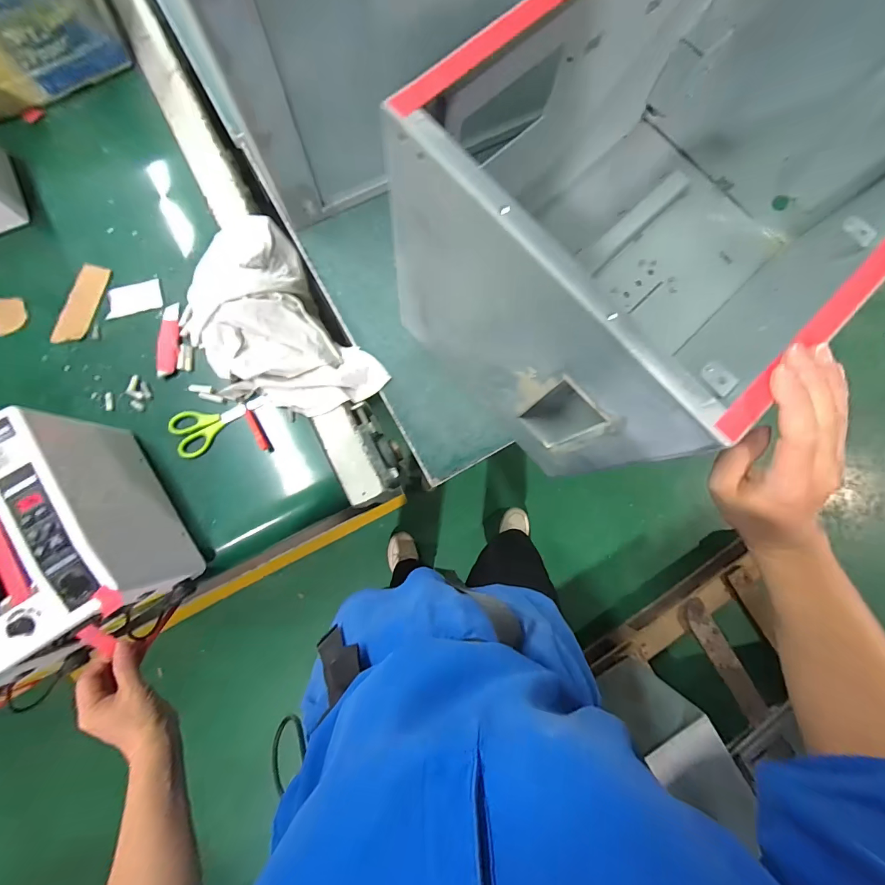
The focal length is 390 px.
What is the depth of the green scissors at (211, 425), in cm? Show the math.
Opposite edges: (176, 450), (268, 435)
True span across the view ≈ 12.2 cm
Span in the image = √((268 - 176)² + (450 - 435)²) = 93 px
Depth = focal length · true span / span in the image = 390 · 12.2 / 93 = 51.2 cm
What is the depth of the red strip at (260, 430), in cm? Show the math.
Opposite edges: (247, 408), (270, 452)
True span across the view ≈ 6.5 cm
Span in the image = √((270 - 247)² + (452 - 408)²) = 50 px
Depth = focal length · true span / span in the image = 390 · 6.5 / 50 = 50.7 cm
